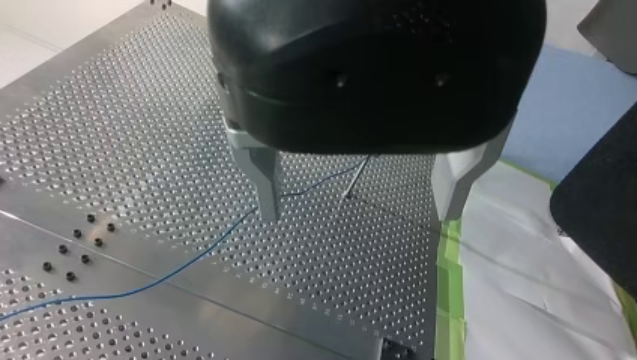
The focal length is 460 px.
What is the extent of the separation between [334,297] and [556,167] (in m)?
0.890

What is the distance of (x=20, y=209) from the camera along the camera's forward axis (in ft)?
1.982

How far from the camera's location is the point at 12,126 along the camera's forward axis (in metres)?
0.692

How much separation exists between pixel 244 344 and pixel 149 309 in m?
0.126

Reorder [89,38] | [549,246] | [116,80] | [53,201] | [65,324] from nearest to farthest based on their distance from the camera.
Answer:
[65,324], [53,201], [116,80], [89,38], [549,246]

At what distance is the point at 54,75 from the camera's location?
31.47 inches

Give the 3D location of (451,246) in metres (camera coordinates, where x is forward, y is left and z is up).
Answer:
(0.866, -0.242, -0.100)

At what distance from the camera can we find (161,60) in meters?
0.940

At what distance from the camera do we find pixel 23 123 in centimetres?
70.3

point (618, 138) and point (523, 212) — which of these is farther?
point (523, 212)

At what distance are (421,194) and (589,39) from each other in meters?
0.998

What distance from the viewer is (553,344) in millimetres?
797

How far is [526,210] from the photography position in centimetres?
107.0

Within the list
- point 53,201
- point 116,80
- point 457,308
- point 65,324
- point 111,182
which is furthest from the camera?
point 116,80

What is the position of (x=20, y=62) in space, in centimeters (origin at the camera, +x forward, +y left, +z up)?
(176.0, 117.0, 51.0)

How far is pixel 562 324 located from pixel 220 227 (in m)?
0.642

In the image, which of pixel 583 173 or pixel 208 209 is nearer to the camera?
pixel 208 209

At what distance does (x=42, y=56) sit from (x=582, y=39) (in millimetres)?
2017

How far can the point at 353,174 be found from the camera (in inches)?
35.88

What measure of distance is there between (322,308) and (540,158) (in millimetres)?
905

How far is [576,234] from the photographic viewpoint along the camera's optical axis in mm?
1047

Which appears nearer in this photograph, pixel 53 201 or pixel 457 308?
pixel 53 201

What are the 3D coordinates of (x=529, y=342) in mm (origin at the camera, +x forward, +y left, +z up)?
(777, -349, -252)
